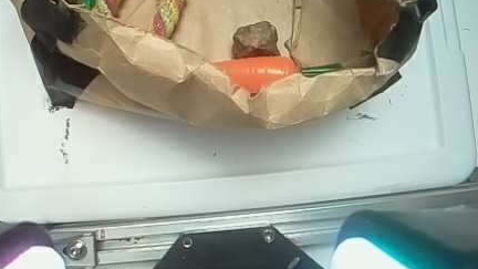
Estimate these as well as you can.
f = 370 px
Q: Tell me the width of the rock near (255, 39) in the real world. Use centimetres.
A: 3.3 centimetres
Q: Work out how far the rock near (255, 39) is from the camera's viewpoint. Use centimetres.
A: 27.1 centimetres
